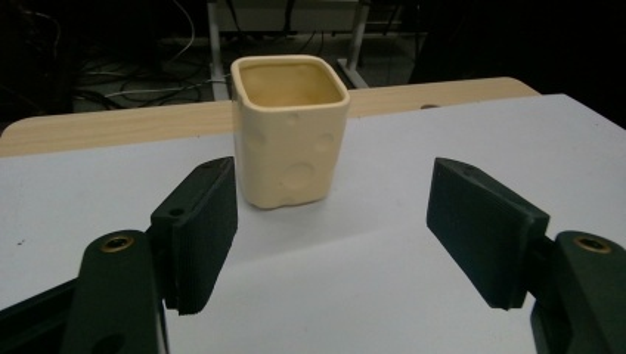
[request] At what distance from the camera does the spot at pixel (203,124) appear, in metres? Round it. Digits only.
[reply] 0.40
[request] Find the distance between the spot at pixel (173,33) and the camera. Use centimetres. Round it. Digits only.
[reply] 188
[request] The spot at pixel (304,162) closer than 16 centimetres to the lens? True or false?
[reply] False
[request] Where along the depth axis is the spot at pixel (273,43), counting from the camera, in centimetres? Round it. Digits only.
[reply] 200
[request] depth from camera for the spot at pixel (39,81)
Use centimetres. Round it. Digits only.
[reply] 117
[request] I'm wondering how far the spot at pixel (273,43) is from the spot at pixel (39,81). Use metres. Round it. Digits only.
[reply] 1.23
